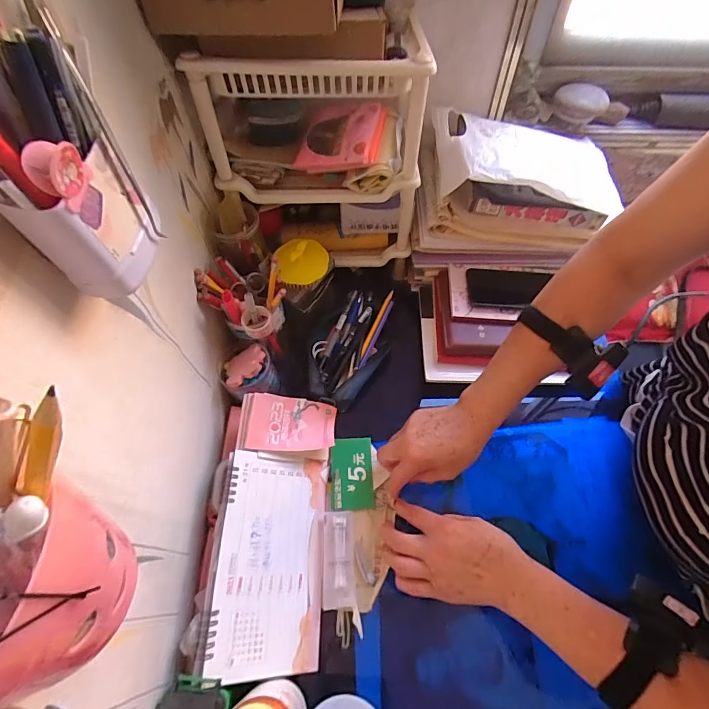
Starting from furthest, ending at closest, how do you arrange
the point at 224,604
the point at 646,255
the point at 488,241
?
1. the point at 488,241
2. the point at 224,604
3. the point at 646,255

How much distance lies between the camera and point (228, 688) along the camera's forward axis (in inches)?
16.28

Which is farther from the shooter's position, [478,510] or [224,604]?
[478,510]

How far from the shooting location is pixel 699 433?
32.3 centimetres

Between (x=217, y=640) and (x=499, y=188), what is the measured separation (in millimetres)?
598

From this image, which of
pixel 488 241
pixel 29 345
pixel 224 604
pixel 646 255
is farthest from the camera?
pixel 488 241

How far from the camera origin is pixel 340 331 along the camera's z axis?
0.626 meters

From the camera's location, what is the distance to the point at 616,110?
2.075 feet

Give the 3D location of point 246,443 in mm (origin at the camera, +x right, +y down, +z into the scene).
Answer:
(-128, 106, 513)

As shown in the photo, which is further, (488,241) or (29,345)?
(488,241)

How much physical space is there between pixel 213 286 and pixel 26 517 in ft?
1.281

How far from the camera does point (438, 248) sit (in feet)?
2.020

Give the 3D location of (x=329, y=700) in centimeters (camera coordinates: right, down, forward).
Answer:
(-2.4, 36.1, 45.5)

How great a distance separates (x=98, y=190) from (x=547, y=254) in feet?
1.927

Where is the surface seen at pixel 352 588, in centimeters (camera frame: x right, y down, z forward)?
(0.0, 26.9, 49.2)

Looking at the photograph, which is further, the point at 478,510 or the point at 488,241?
the point at 488,241

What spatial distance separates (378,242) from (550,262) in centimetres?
28.1

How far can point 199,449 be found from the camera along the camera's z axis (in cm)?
50.1

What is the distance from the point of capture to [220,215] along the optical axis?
1.739ft

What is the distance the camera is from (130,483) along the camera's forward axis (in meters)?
0.357

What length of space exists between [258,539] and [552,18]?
0.801 metres

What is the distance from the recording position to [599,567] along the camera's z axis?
19.21 inches

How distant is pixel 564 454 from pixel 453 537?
0.751 ft
